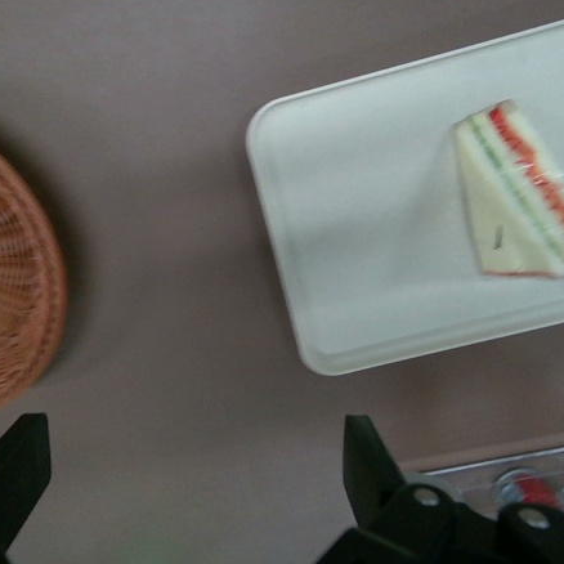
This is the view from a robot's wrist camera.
Question: What would you say the width of the sandwich located at (524, 193) is? Use cm. Return JSON.
Answer: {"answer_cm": 8.4}

Question: what length is the sandwich located at (524, 193)
Use cm. Return JSON.
Answer: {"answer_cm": 14.3}

Question: Which one is more distant from the lens: the sandwich located at (524, 193) or the cream tray located at (363, 268)? Return JSON.
Answer: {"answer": "cream tray"}

